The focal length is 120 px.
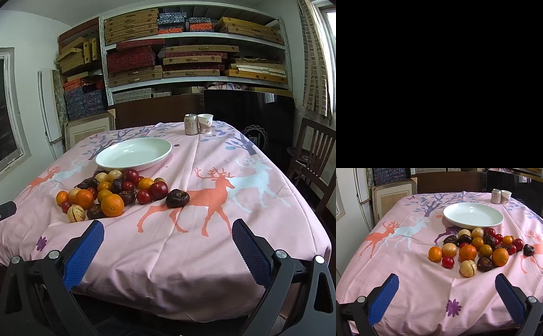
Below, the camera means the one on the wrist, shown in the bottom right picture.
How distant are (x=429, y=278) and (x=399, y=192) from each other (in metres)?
1.395

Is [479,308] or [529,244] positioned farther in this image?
[529,244]

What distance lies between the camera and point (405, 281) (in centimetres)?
26.7

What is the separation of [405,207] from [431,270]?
1.622 ft

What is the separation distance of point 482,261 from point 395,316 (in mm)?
235

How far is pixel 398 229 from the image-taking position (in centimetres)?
44.9

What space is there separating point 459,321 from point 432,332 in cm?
5.6

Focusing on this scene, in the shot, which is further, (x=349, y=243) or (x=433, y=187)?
(x=433, y=187)

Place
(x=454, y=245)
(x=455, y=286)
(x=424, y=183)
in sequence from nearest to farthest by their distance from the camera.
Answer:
1. (x=455, y=286)
2. (x=454, y=245)
3. (x=424, y=183)

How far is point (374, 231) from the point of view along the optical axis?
1.435ft

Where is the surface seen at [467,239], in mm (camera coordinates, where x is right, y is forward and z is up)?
(79, 333, 35)

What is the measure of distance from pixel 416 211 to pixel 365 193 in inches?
49.08

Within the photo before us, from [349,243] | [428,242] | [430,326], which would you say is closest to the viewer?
[430,326]

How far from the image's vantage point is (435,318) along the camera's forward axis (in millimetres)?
193

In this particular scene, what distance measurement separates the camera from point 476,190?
1.286 meters

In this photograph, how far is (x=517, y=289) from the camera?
7.4 cm

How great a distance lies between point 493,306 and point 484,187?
1477 millimetres

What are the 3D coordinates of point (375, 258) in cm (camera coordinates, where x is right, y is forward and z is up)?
(-19.5, 32.0, -2.4)

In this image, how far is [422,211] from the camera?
1.911ft

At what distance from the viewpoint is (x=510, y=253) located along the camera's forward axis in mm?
303

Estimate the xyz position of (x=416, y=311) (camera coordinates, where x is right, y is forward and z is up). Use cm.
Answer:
(-4.6, 20.6, -11.6)

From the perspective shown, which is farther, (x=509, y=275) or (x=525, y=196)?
(x=525, y=196)

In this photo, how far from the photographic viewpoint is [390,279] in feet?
0.314
